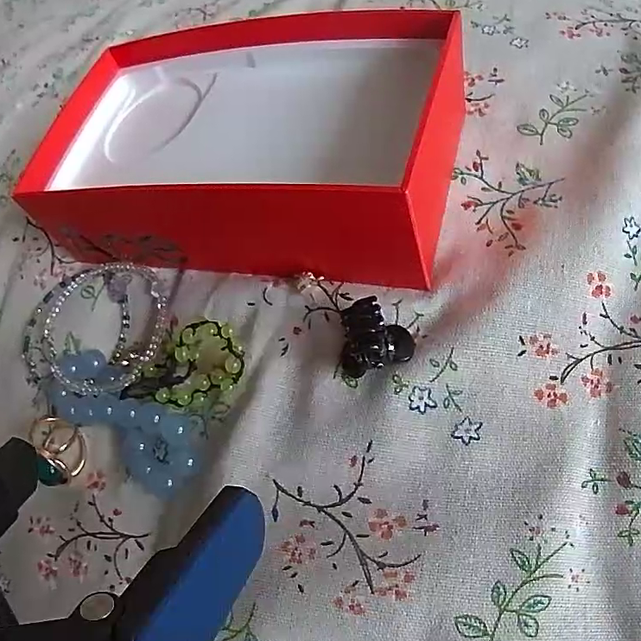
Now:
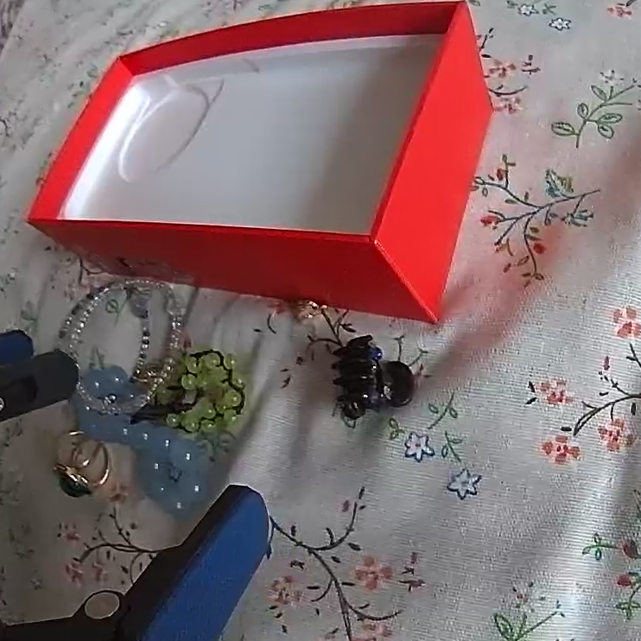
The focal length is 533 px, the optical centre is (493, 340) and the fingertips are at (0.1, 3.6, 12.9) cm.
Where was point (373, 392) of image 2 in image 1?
[382, 345]
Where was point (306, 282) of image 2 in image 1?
[311, 250]
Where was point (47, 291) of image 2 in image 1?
[14, 281]
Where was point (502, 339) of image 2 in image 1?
[493, 299]
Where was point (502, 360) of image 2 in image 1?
[494, 317]
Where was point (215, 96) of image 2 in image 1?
[208, 88]
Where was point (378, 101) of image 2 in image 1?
[377, 93]
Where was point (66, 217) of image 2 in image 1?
[57, 189]
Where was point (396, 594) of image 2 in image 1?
[412, 540]
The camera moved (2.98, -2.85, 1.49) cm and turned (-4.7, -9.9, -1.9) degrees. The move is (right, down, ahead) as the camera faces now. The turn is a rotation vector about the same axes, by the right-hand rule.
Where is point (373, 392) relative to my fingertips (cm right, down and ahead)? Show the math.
In image 1: (382, 345)
Lens distortion: small
With the camera's turn undone = (382, 345) rotated by (4.7, 9.9, 1.9) degrees = (476, 299)
Parallax in x = 476 − 373 = 103 px
Pixels from centre = 476 − 493 = -17 px
Depth = (focal length × move right − pixels from centre × move ahead) / parallax = (533 × 2.98 − (-17) × 1.49) / 103 = (1588.34 − (-25.33)) / 103 = 1613.67 / 103 = 15.7 cm
Right of the camera = (x − centre x) × depth / focal length = (373 − 493) × 15.7 / 533 = -3.5 cm
Down from the camera = (y − centre y) × depth / focal length = (392 − 340) × 15.7 / 533 = 1.5 cm
Offset = (right, down, depth) − fingertips = (-3.5, 1.5, 15.7) − (0.1, 3.6, 12.9) = (-3.6, -2.1, 2.8) cm
Between the fingers? no
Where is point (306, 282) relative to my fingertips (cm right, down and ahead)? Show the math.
In image 1: (311, 250)
Lens distortion: small
With the camera's turn undone = (311, 250) rotated by (4.7, 9.9, 1.9) degrees = (410, 205)
Parallax in x = 410 − 306 = 104 px
Pixels from centre = 410 − 493 = -83 px
Depth = (focal length × move right − pixels from centre × move ahead) / parallax = (533 × 2.98 − (-83) × 1.49) / 104 = (1588.34 − (-123.67)) / 104 = 1712.01 / 104 = 16.5 cm
Right of the camera ≈ -6.1 cm
Down from the camera ≈ -1.9 cm
Offset = (right, down, depth) − fingertips = (-6.1, -1.9, 16.5) − (0.1, 3.6, 12.9) = (-6.2, -5.5, 3.6) cm
Between the fingers? no
